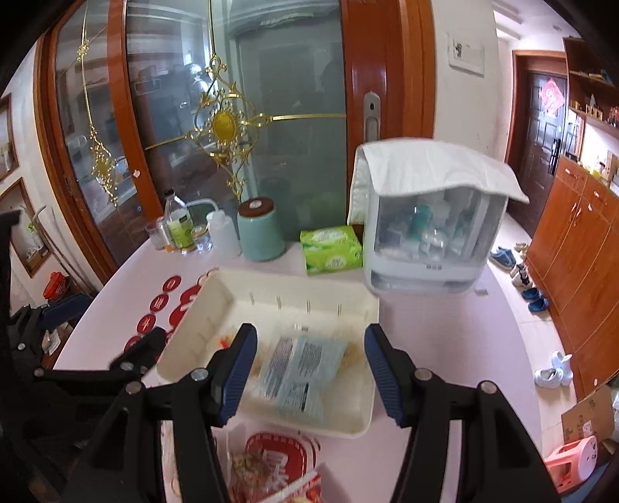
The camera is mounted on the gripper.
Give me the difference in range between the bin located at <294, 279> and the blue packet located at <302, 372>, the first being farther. Roughly 9.2 cm.
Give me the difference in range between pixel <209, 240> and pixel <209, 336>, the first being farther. Roughly 22.0 cm.
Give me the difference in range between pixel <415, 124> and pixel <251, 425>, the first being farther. Roughly 9.1 cm.
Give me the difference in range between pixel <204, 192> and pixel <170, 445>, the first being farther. Roughly 36.1 cm.
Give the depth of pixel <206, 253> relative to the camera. I'd estimate 62.4 cm.
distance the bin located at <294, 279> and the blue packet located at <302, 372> Best guess: 15.9 cm.
